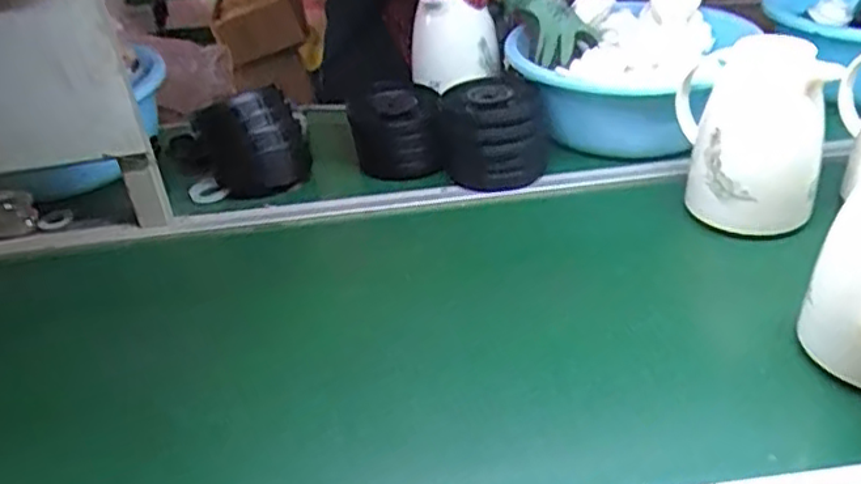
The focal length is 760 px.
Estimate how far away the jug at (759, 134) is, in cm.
84.0
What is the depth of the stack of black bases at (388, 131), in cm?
94.8
